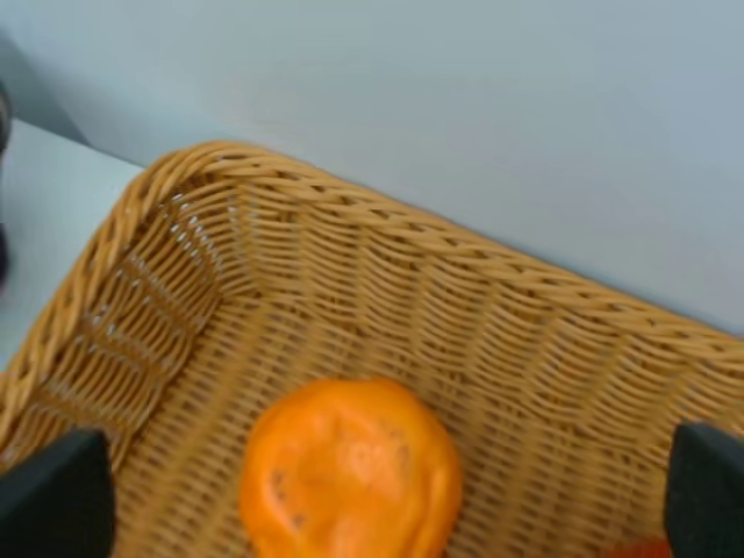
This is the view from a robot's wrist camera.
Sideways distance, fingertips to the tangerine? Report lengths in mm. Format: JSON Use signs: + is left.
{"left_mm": 11}

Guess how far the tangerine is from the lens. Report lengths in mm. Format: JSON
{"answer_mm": 212}

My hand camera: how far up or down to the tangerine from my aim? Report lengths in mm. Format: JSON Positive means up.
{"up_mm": -59}

